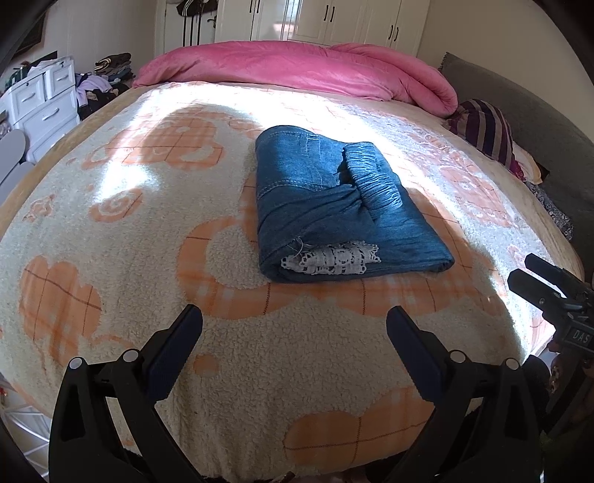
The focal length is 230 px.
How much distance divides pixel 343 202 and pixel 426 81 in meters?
1.301

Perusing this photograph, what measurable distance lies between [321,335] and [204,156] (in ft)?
0.857

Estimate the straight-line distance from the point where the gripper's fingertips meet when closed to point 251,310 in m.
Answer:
0.040

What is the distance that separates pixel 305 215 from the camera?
6.15 inches

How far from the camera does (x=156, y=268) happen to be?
15.9 centimetres

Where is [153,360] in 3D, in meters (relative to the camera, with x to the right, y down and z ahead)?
(-0.050, 0.040, 0.061)

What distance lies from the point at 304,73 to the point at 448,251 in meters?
0.773

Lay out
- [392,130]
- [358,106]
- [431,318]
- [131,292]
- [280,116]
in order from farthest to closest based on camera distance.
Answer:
[358,106], [392,130], [280,116], [431,318], [131,292]

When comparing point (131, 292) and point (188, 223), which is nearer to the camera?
point (131, 292)

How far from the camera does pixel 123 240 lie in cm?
16.8

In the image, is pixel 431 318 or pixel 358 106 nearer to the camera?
pixel 431 318

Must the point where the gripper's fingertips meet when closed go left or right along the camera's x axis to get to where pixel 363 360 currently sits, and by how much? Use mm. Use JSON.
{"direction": "right", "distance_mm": 48}

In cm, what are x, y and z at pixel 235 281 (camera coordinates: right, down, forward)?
(-4.5, 2.7, 16.6)

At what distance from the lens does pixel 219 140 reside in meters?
0.308

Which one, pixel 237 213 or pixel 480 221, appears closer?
pixel 237 213

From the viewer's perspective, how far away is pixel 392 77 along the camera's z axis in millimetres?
824

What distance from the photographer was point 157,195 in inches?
8.37

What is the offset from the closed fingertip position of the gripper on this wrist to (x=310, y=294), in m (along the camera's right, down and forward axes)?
(0.012, 0.002, 0.039)

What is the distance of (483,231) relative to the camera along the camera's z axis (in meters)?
0.273

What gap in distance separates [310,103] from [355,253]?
0.510 m

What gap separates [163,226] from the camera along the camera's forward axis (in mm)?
188

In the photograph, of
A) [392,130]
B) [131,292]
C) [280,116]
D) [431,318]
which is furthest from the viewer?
[392,130]

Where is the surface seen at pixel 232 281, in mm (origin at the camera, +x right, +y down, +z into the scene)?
(-47, 27, 165)

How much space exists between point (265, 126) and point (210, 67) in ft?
1.750

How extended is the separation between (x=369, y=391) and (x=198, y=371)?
11.5cm

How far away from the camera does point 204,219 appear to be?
0.202 metres

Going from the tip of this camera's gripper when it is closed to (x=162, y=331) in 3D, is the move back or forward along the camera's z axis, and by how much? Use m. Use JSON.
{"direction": "back", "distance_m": 0.053}
